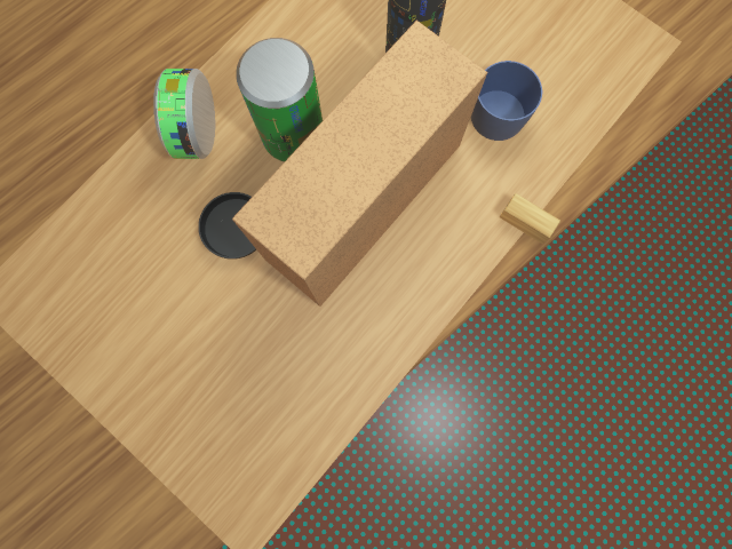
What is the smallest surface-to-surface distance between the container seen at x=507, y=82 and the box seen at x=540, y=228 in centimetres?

6.4

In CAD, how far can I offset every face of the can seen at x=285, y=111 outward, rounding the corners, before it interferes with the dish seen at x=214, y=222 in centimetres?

4.9

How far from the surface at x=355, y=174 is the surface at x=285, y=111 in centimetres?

9.6

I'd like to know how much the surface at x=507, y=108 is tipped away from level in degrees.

0

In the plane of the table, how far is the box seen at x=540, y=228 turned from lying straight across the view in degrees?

34

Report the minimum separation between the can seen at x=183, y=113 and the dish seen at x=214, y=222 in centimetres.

3.9

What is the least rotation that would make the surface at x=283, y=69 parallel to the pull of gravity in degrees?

90

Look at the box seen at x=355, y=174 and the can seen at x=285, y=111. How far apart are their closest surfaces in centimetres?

3.6

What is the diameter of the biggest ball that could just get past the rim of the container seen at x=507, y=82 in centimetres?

6.1

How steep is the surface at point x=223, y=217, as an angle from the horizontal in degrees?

0

